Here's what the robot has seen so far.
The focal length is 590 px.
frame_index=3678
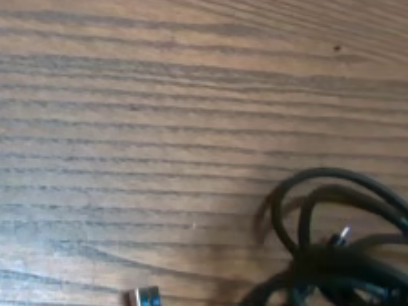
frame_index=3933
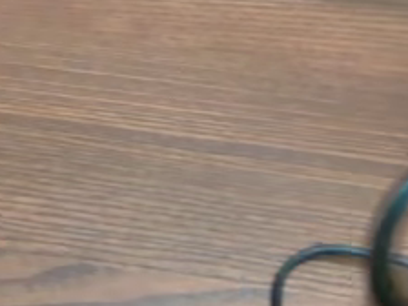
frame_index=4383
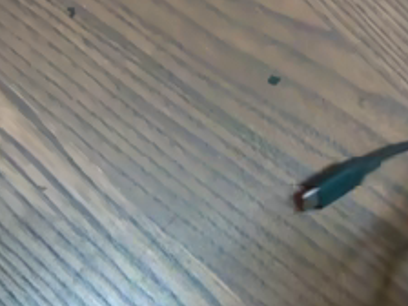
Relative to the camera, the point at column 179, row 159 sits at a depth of 21.7 cm.
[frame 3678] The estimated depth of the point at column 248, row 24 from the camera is 30.7 cm.
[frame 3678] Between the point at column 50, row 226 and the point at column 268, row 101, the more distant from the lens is the point at column 268, row 101.
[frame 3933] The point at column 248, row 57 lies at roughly 40.0 cm from the camera.
